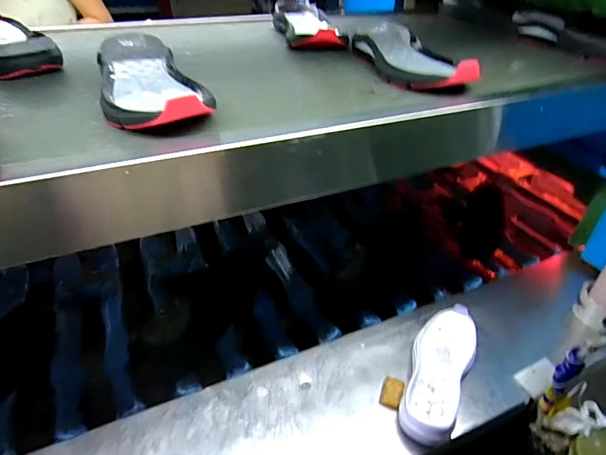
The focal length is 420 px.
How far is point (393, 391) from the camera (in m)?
0.68
